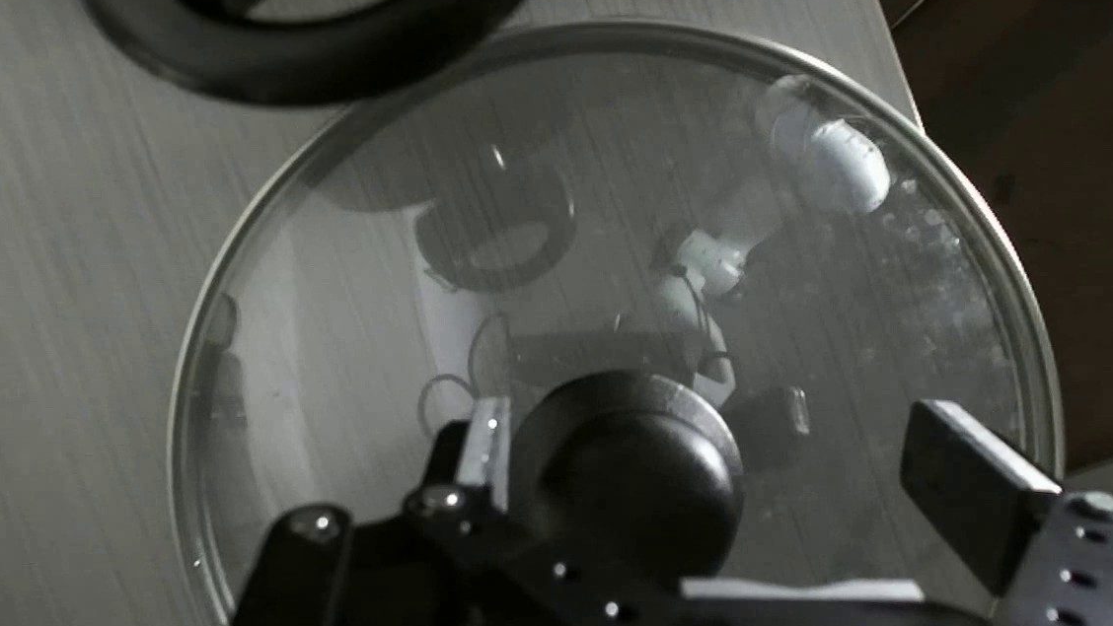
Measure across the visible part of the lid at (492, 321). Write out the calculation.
Actual span ≈ 24.4 cm
Endpoints: (190, 329), (1036, 307)
Span in the image = √((1036 − 190)² + (329 − 307)²) = 846 px
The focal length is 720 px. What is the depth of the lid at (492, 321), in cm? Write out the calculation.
Depth = focal length × actual span / span in the image = 720 × 24.4 / 846 = 20.8 cm
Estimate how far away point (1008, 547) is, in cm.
12.5
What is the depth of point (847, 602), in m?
0.096
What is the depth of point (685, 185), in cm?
21.3
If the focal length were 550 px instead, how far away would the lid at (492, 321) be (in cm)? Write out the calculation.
Depth = focal length × actual span / span in the image = 550 × 24.4 / 846 = 15.9 cm
